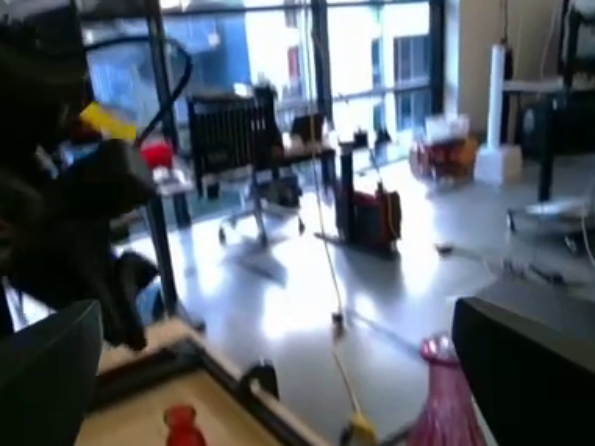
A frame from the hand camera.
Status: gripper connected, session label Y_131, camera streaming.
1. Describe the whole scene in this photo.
A bright indoor workspace with a shiny grey floor and tall windows is seen from between two dark gripper fingers. A pink, vase-like object and a small red object are near the bottom, with dark robotic-looking equipment on the left. Desks, a chair and cables are blurry in the background.
2. Compute the depth of the surface at (477, 437) in camera coordinates. Measure in meters.
It's 0.31 meters away.
3. Find the depth of the surface at (434, 67). Measure in meters.
About 5.39 meters.
4. distance camera the point at (269, 404)
Measure in meters.
It's roughly 0.69 meters from the lens.
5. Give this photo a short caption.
Gripper's view of a sunlit workspace
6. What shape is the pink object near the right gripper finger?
Narrow neck, flaring wider below
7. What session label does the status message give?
The session label is Y_131.
